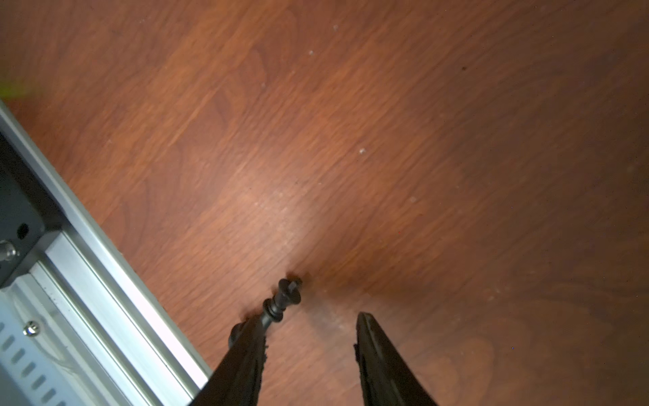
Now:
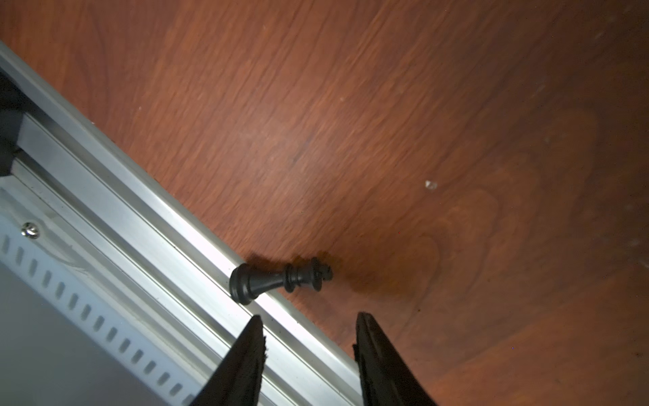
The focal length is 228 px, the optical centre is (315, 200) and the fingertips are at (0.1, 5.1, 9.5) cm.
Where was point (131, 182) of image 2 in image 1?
[133, 294]
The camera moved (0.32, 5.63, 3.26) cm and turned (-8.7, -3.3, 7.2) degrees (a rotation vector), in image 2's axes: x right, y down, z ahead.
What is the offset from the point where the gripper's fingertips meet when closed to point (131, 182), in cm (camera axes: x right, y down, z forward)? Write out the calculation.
Match in image 1: (133, 294)
Lens distortion: small, but non-square pixels can throw off triangulation
Depth ≈ 12.0 cm
Right of the camera = (x - centre x) × depth / focal length = (131 - 315) × 12.0 / 228 = -9.7 cm
Down from the camera = (y - centre y) × depth / focal length = (182 - 200) × 12.0 / 228 = -0.9 cm
From the fingertips = (right, down, depth) - fingertips = (-9.7, -0.9, 12.0) - (0.1, 5.1, 9.5) = (-9.8, -6.0, 2.5) cm
Is that point where the fingertips would close? no
